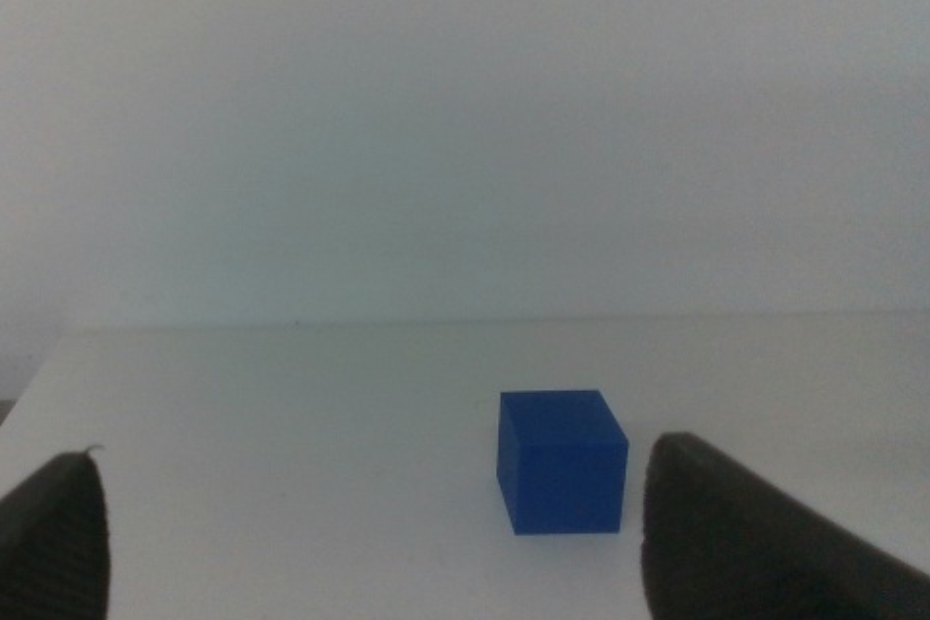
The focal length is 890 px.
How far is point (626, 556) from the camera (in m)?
0.42
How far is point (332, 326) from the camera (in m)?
0.65
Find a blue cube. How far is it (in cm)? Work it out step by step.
Location: (564, 458)
Edges: (562, 391), (562, 532)
Size in pixels = 532 - 391 = 141 px
Actual size ~ 6.9 cm
Depth = focal length * actual size / size in pixels = 890 * 6.9 / 141 = 43.6 cm
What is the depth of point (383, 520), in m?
0.44
